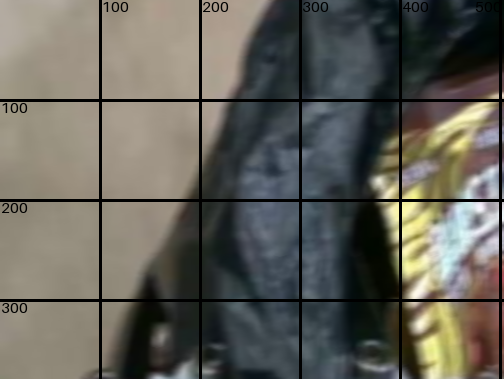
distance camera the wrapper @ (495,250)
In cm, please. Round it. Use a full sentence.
The camera is separated from the wrapper @ (495,250) by 19 cm.
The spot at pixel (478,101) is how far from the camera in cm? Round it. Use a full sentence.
The depth at the spot at pixel (478,101) is 19 cm.
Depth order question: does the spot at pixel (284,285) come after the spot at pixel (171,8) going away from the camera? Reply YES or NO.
NO.
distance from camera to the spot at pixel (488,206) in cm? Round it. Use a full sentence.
The distance from the camera to the spot at pixel (488,206) is 19 cm.
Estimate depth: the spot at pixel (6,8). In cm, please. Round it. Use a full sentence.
The spot at pixel (6,8) lies at roughly 46 cm from the camera.
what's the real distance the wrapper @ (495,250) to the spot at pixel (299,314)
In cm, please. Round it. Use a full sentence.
The distance from the wrapper @ (495,250) to the spot at pixel (299,314) is 12 cm.
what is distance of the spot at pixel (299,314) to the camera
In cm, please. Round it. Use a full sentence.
The spot at pixel (299,314) has a depth from the camera of 9 cm.
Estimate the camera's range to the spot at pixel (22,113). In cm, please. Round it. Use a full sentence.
The spot at pixel (22,113) has a depth from the camera of 43 cm.
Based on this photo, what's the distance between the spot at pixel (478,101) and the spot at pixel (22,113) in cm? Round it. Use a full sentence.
Between the spot at pixel (478,101) and the spot at pixel (22,113), the distance is 36 cm.
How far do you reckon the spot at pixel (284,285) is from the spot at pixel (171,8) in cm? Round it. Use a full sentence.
Measured in 3D, the distance from the spot at pixel (284,285) to the spot at pixel (171,8) is 48 cm.
